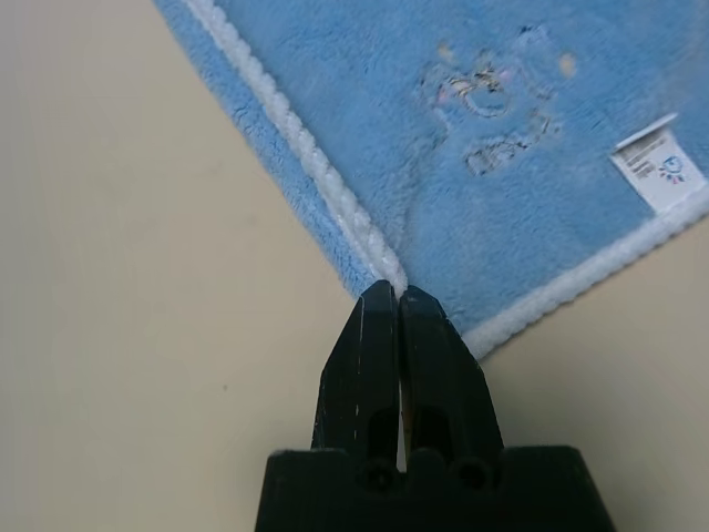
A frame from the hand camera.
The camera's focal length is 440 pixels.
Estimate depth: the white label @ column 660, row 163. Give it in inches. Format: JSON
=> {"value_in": 5.7}
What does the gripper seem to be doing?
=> Grasping a cloth by its corner
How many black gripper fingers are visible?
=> There are two black gripper fingers.
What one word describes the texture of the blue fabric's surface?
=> Fuzzy
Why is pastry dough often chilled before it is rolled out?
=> To keep the fat firm
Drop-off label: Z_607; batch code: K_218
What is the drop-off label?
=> The drop-off label is Z_607.
